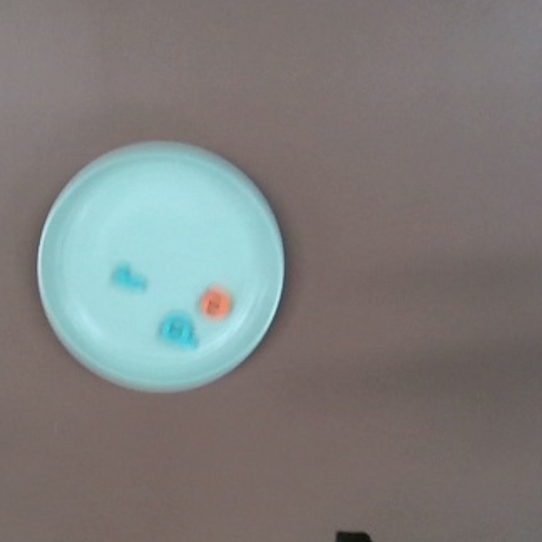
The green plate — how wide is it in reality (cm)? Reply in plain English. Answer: 20 cm
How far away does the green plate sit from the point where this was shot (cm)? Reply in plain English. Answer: Roughly 54 cm from the viewpoint.
